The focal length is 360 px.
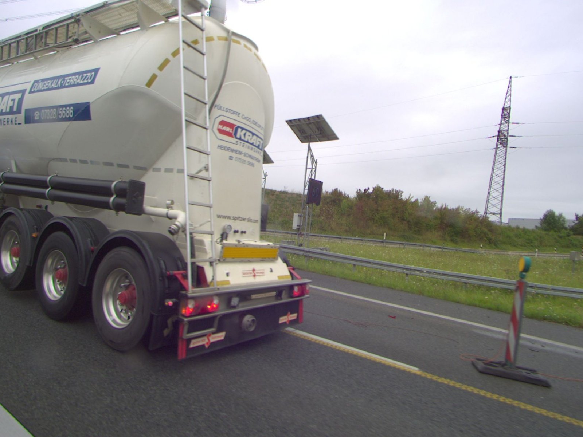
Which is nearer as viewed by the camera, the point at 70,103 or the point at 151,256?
the point at 151,256

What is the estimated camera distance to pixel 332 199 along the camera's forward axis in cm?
4889

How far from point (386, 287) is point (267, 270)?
8.43 metres

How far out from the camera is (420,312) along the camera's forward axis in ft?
25.8

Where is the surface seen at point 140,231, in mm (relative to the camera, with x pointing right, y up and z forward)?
(-1861, -153, 4466)

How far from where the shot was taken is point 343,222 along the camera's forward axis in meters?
44.8

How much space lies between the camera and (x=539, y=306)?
1032 centimetres

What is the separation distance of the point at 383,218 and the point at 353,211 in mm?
3920

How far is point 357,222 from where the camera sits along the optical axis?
44928 mm

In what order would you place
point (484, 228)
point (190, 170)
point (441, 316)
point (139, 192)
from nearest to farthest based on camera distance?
point (139, 192)
point (190, 170)
point (441, 316)
point (484, 228)

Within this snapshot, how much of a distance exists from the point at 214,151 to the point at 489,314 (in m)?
8.39

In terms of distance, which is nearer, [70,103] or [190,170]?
[190,170]

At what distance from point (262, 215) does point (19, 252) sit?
350 cm

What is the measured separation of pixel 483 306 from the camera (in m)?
10.0

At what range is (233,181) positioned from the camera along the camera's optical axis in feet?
12.9

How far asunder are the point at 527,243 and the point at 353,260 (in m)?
53.2

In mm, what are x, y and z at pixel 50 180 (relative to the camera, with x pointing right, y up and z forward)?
(-3090, 467, 4665)

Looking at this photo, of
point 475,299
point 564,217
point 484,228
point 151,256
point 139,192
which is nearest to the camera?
point 151,256

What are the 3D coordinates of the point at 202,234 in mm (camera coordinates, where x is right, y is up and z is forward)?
(-801, -140, 3248)

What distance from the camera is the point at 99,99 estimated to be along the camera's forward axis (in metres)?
4.04

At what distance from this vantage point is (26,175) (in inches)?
210

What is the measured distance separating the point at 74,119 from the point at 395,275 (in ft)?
34.8

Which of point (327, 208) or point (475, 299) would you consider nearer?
point (475, 299)
